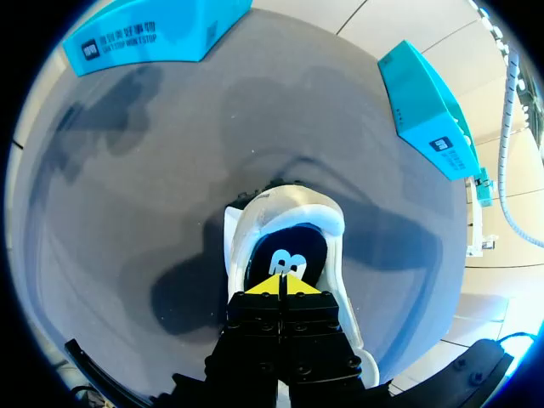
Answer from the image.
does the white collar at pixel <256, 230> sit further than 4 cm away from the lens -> Yep.
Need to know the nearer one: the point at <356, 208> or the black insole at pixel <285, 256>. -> black insole at pixel <285, 256>
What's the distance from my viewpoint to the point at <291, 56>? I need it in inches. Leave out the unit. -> 9.6
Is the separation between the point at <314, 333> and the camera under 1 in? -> Nope.
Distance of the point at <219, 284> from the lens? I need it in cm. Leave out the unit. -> 17.5
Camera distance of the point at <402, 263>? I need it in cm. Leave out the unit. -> 27.4
